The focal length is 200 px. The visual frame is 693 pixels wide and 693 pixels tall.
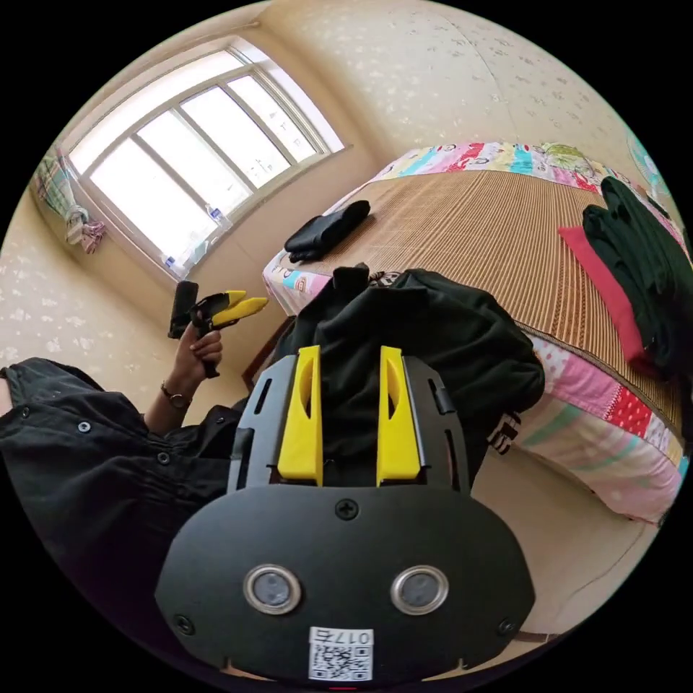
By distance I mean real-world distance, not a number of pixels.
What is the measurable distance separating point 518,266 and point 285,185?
5.727 feet

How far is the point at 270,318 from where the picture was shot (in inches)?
66.94

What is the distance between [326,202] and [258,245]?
0.72m

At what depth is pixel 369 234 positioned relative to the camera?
2.268 feet

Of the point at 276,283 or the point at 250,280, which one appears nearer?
the point at 276,283

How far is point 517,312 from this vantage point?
10.97 inches

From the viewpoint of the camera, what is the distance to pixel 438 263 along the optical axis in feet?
1.43

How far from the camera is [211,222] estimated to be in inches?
46.37

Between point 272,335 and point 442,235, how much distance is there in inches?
63.52

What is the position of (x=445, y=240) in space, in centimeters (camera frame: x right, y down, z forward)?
(27.5, -31.6, 47.0)

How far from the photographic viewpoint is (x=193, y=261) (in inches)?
45.73

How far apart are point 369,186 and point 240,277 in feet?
3.78

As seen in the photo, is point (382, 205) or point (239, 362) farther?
point (239, 362)

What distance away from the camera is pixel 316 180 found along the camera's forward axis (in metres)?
1.37

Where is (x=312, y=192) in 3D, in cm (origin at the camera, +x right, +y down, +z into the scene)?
(-29.2, -138.6, 139.7)

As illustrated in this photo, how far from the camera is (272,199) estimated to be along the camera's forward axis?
4.153 ft

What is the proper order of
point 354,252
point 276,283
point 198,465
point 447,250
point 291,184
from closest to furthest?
point 198,465 < point 447,250 < point 354,252 < point 276,283 < point 291,184

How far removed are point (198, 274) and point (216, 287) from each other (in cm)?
17.1

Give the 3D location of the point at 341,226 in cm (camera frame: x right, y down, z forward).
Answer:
(-1.8, -51.6, 72.3)

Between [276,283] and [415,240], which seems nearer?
[415,240]

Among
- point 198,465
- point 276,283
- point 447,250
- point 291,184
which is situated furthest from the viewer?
point 291,184

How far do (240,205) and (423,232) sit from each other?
5.118ft

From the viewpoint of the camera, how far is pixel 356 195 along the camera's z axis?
1047 mm
